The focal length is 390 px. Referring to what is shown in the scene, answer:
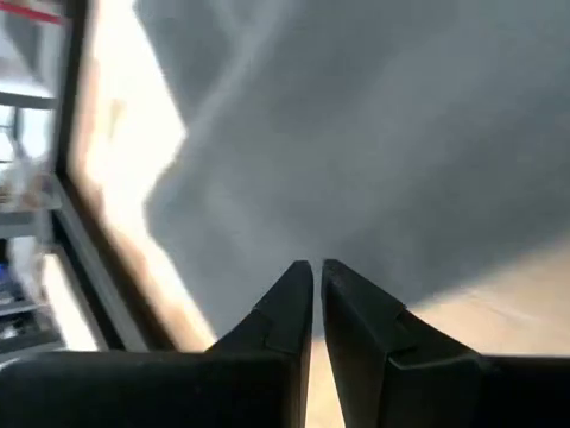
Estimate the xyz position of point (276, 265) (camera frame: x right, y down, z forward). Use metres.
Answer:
(-0.005, 0.026, 0.192)

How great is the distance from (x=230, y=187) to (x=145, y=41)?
143mm

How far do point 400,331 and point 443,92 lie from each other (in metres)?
0.096

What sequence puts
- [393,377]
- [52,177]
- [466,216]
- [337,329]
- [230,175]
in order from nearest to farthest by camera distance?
[393,377] → [337,329] → [466,216] → [230,175] → [52,177]

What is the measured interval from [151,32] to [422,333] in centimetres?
27.7

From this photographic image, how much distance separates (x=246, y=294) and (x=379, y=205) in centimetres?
9.5

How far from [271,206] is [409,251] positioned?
0.074 meters

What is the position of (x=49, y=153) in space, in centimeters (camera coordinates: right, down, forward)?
(-24.5, -6.2, 39.0)

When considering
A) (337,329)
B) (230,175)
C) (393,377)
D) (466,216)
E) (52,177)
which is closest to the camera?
(393,377)

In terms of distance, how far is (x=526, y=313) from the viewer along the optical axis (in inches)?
4.65

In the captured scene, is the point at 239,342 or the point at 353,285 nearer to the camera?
the point at 239,342

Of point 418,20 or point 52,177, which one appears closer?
point 418,20

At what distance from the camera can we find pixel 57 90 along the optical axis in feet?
1.178

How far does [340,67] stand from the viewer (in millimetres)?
161

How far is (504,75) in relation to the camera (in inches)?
4.72

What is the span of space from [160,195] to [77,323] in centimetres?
21.5

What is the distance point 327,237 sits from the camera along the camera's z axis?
0.169 metres

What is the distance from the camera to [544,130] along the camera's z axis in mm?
113

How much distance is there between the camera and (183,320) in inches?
10.02

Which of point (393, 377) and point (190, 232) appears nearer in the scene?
point (393, 377)

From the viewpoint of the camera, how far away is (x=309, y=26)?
171mm

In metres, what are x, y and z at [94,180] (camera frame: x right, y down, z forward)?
(-0.177, -0.031, 0.351)

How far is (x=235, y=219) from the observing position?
0.696 ft
